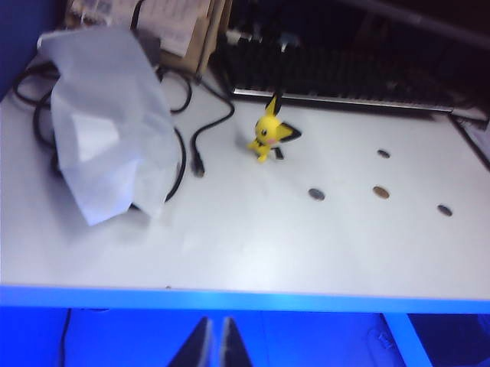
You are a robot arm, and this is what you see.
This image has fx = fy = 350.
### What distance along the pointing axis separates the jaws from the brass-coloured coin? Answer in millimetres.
304

